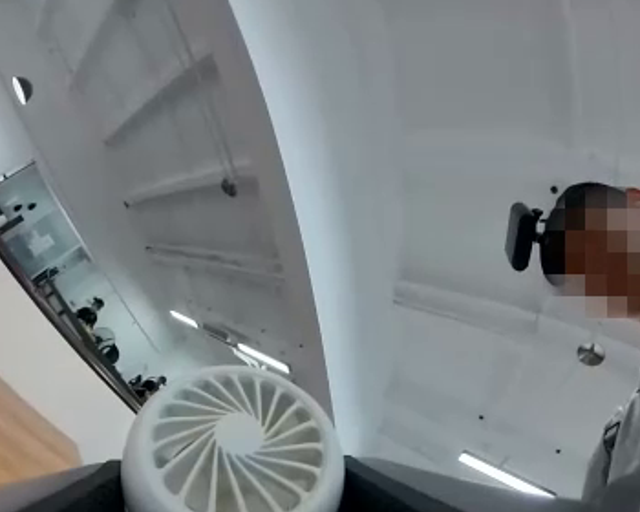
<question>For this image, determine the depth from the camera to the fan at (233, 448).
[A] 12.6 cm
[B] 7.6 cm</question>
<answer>[B] 7.6 cm</answer>
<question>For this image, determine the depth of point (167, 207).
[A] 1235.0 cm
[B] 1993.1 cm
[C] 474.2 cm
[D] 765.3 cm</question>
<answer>[C] 474.2 cm</answer>
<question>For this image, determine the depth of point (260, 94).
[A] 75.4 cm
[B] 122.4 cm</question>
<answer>[B] 122.4 cm</answer>
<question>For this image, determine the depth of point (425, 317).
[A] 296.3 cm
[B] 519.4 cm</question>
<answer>[A] 296.3 cm</answer>
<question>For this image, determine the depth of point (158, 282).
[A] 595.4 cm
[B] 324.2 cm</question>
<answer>[A] 595.4 cm</answer>
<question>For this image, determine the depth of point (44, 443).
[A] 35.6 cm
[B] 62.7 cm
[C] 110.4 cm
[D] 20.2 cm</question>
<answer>[A] 35.6 cm</answer>
